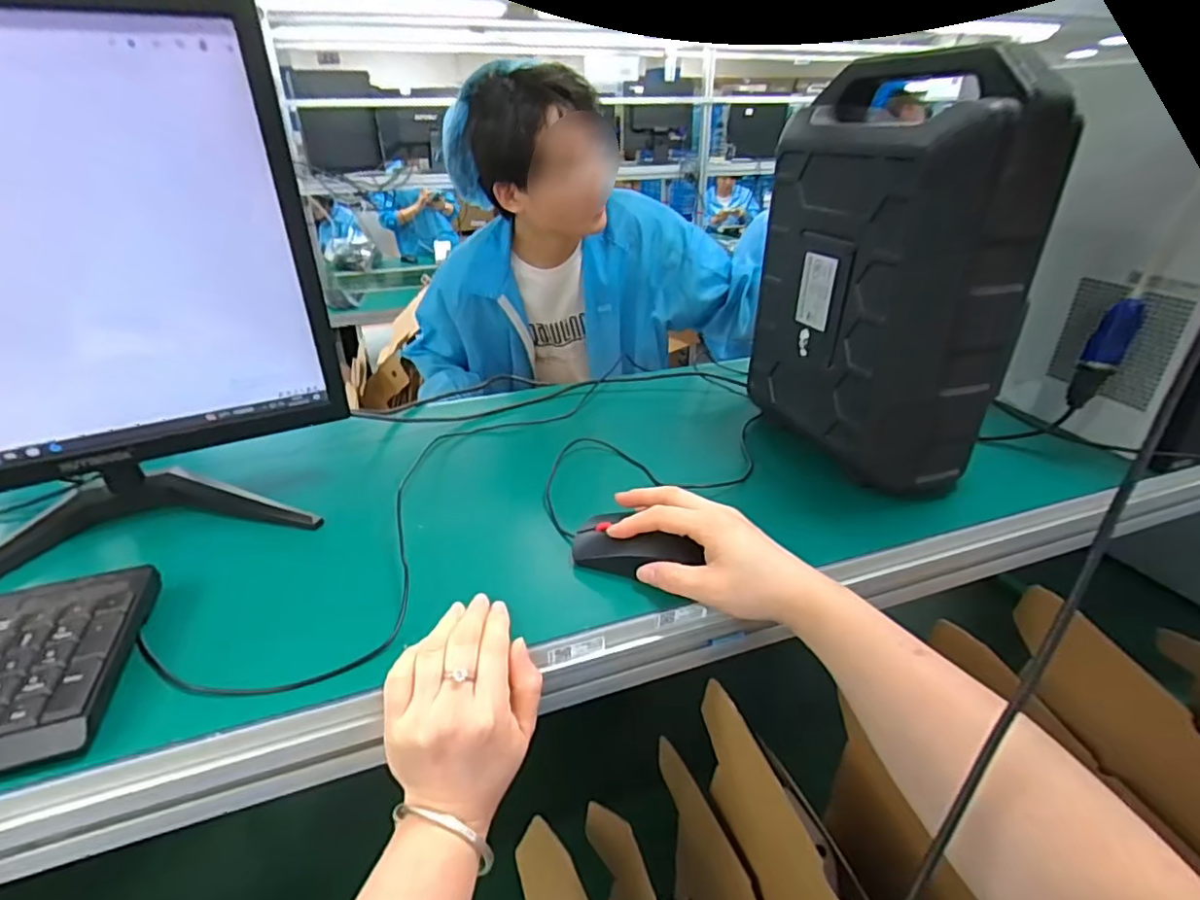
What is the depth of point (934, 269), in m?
0.460
